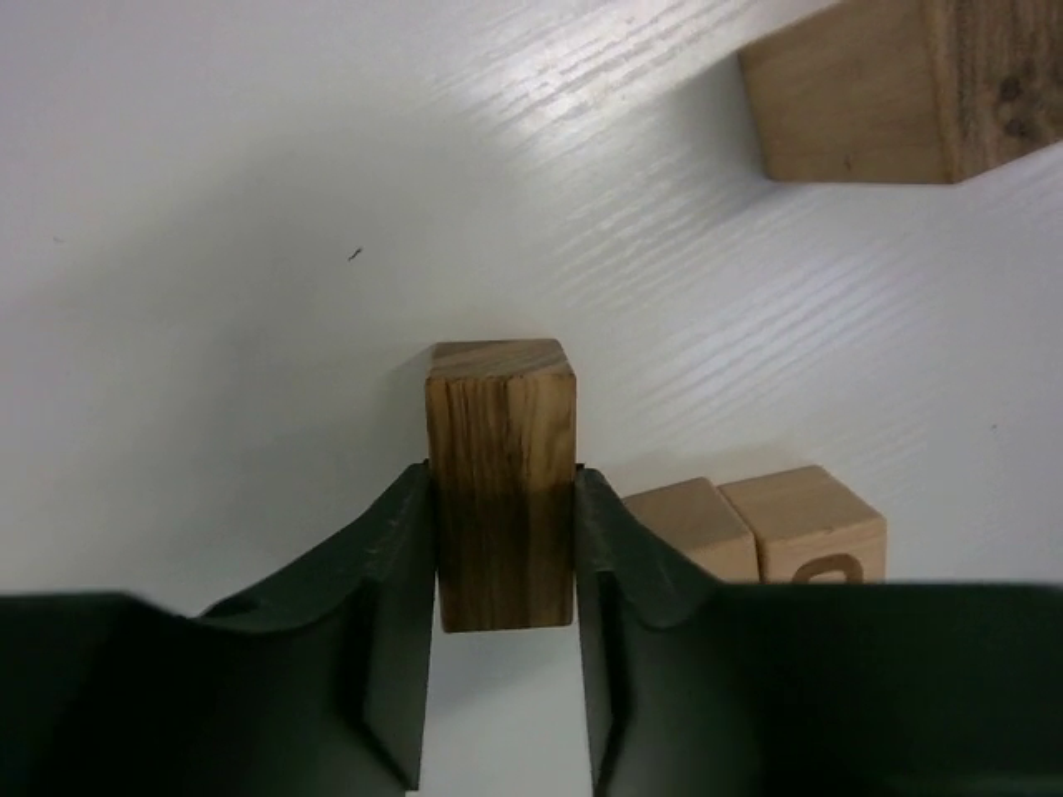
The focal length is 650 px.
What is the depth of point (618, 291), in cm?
15.0
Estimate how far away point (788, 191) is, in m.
0.148
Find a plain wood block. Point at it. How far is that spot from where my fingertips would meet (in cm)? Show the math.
Where the fingertips would meet: at (508, 480), depth ≈ 14.9 cm
Plain wood block: at (814, 527), depth ≈ 14.8 cm
Forward = object depth - fingertip depth = 14.8 - 14.9 = -0.1 cm
Right of the fingertips ≈ 7.0 cm
Down from the fingertips ≈ 1.1 cm
Straight-line distance = √(forward² + right² + down²) = √((-0.1)² + 7.0² + 1.1²) = 7.1 cm
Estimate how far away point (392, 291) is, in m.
0.144
